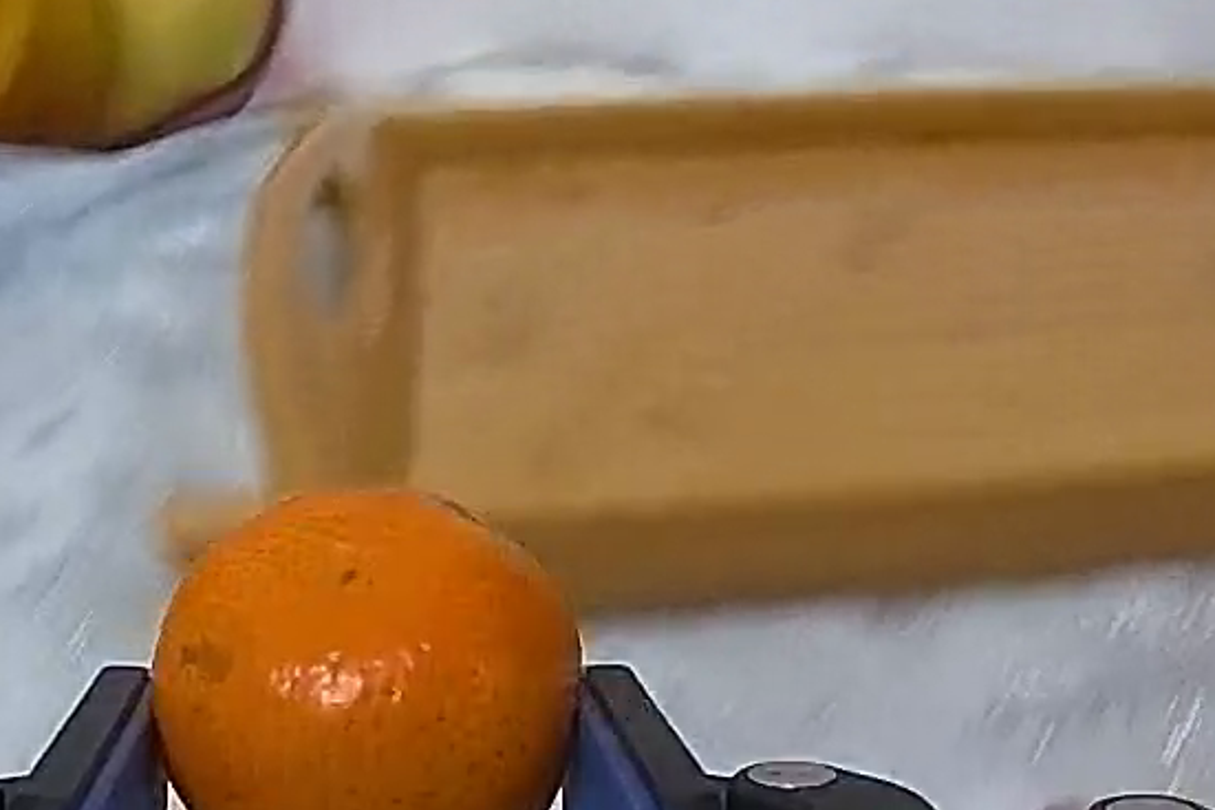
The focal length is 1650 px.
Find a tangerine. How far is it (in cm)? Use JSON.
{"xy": [367, 718], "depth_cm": 12.6}
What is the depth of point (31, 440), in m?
0.382
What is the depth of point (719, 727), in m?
0.264
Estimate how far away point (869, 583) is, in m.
0.285
